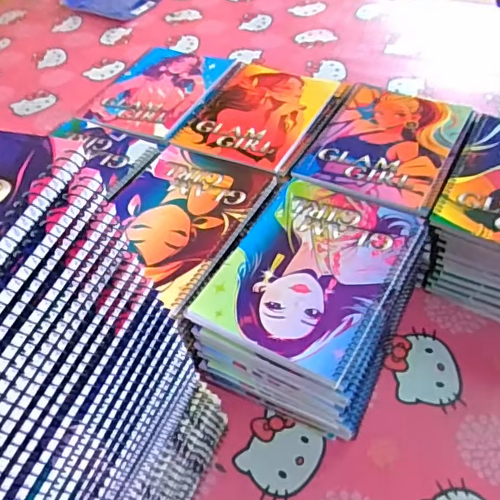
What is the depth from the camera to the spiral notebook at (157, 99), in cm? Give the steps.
Edges: (78, 116), (236, 62)
Physical size parallel to the image plane ≈ 23.4 cm
Size in the image = √((236 - 78)² + (116 - 62)²) = 167 px
Focal length ≈ 510 px
Depth = focal length · physical size / size in the image = 510 · 23.4 / 167 = 71.5 cm
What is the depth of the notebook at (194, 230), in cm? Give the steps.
Edges: (275, 175), (172, 314)
Physical size parallel to the image plane ≈ 18.4 cm
Size in the image = √((275 - 172)² + (314 - 175)²) = 173 px
Depth = focal length · physical size / size in the image = 510 · 18.4 / 173 = 54.2 cm
